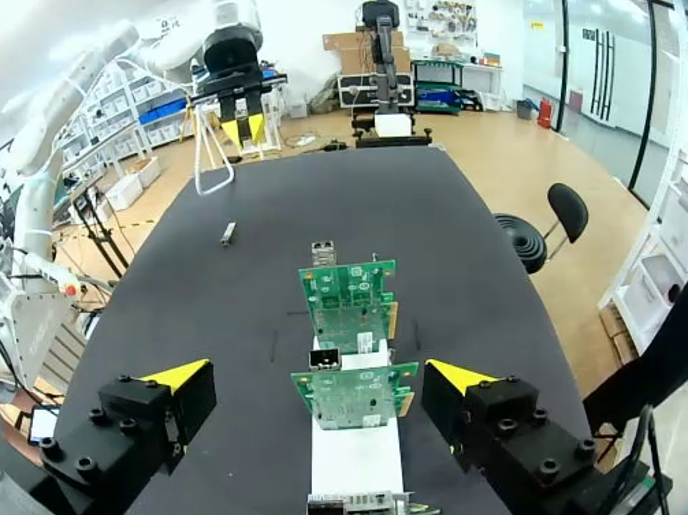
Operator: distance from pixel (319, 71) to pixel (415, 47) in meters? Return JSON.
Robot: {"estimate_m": 1.4}
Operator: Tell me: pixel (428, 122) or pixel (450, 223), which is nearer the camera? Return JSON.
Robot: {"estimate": "pixel (450, 223)"}
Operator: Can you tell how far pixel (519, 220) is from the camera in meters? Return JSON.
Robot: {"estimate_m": 1.0}
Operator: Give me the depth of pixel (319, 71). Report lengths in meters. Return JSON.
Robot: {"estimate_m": 3.1}
